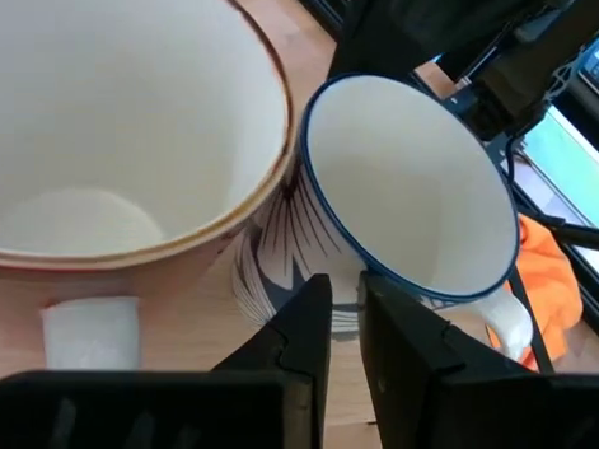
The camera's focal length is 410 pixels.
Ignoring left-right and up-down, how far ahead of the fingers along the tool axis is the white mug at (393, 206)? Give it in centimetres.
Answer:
approximately 5.7 centimetres
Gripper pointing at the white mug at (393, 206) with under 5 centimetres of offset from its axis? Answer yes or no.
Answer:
yes
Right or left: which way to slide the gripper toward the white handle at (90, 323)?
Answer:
left
